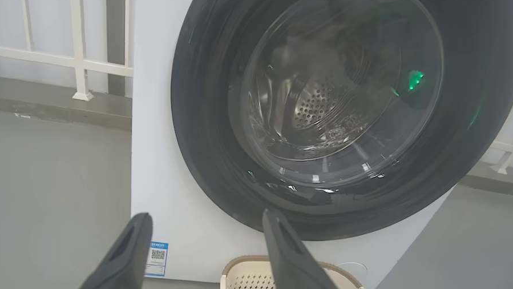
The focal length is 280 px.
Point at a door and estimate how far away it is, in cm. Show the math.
Position in the image: (204, 112)
Edge pixels: (171, 105), (512, 105)
Apparent size = 512 - 171 = 341 px
Real size ≈ 45.9 cm
Depth = focal length · real size / apparent size = 280 · 45.9 / 341 = 37.7 cm
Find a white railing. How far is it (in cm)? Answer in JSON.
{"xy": [22, 55], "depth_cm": 105.2}
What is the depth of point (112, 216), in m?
0.744
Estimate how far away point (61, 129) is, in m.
1.077
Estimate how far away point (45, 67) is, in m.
1.164
